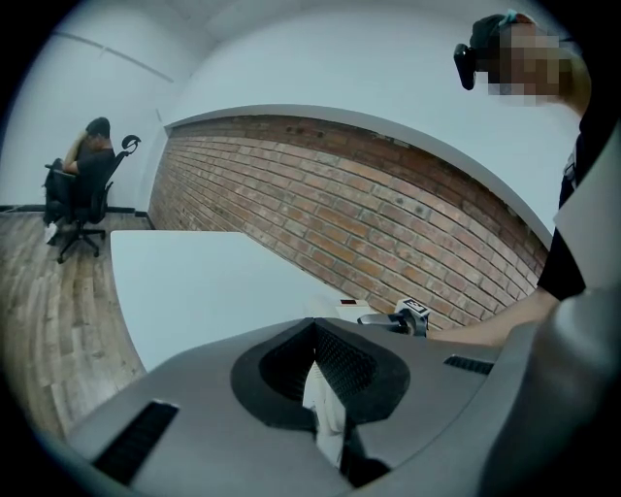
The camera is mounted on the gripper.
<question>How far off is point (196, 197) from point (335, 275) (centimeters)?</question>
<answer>roughly 115.8 cm</answer>
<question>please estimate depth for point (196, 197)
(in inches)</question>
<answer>Roughly 36.7 in from the viewpoint.</answer>
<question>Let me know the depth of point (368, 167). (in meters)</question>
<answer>Depth: 0.535 m.</answer>
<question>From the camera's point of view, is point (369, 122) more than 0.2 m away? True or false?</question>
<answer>True</answer>
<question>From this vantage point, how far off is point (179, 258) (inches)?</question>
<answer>It's roughly 12.9 in from the lens.</answer>
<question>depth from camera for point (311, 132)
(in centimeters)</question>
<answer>I'd say 60.2 cm.</answer>
